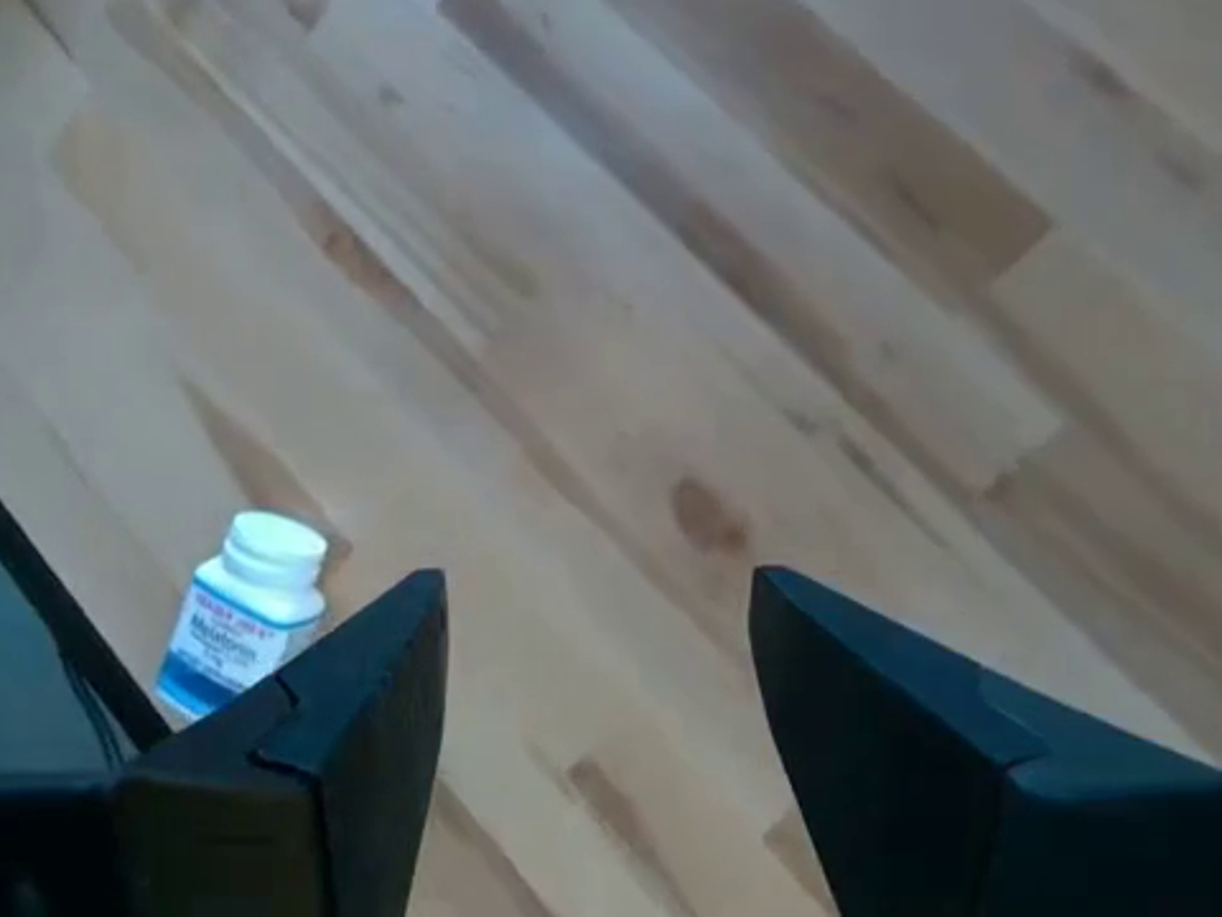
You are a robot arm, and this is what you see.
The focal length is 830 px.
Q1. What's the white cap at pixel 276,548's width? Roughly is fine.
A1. 4 cm

